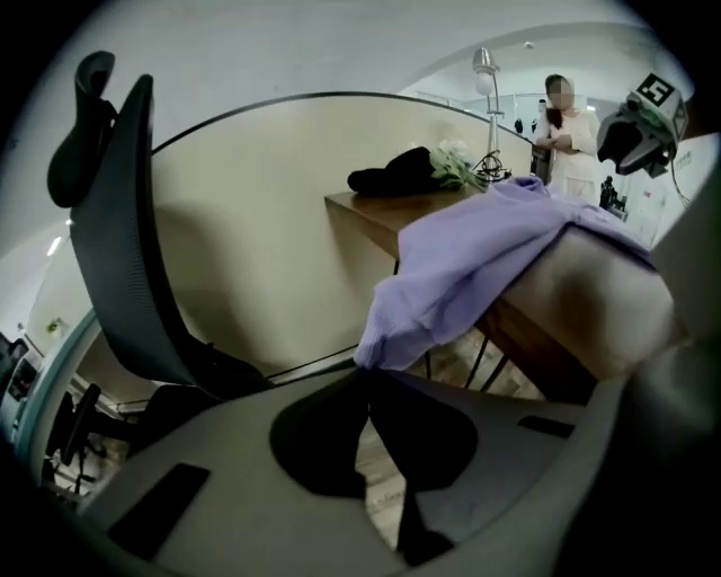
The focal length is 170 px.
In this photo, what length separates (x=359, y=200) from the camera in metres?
0.307

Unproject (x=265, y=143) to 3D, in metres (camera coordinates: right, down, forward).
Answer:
(-0.227, -0.328, 0.290)

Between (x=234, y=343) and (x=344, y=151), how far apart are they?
27.75 inches

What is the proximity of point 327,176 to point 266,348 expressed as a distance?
62.2cm

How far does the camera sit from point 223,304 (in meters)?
0.435

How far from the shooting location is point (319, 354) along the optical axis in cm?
69.5

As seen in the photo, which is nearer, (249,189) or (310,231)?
(249,189)

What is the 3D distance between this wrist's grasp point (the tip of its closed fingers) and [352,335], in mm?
623

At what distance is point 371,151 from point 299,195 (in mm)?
225

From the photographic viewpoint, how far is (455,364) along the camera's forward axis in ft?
2.403

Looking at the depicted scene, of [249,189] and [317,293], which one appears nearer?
[249,189]

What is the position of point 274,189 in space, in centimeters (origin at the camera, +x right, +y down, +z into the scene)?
(-21.7, -23.3, 35.3)

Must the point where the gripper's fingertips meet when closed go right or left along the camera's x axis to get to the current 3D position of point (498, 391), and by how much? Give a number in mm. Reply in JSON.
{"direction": "right", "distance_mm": 598}

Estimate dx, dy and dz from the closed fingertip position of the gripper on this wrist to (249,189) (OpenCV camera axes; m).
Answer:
(-0.281, -0.283, 0.220)

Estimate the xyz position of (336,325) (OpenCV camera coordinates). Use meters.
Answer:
(-0.107, 0.153, 0.644)

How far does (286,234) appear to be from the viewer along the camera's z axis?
16.52 inches

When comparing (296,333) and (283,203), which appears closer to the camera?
(283,203)

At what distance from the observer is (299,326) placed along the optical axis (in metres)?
0.582

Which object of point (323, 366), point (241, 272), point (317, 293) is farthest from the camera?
point (323, 366)

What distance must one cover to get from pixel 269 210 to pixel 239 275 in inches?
8.01

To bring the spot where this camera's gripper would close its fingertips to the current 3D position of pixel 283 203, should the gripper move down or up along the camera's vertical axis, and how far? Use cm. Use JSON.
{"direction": "up", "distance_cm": 25.9}

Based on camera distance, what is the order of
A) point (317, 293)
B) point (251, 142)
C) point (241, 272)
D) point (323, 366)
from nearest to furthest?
point (251, 142)
point (241, 272)
point (317, 293)
point (323, 366)

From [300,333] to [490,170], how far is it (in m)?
0.864

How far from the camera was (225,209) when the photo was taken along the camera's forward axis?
12.86 inches

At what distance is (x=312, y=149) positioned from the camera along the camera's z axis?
336 mm

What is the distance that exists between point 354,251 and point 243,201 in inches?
13.16

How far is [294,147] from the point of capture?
0.319 meters
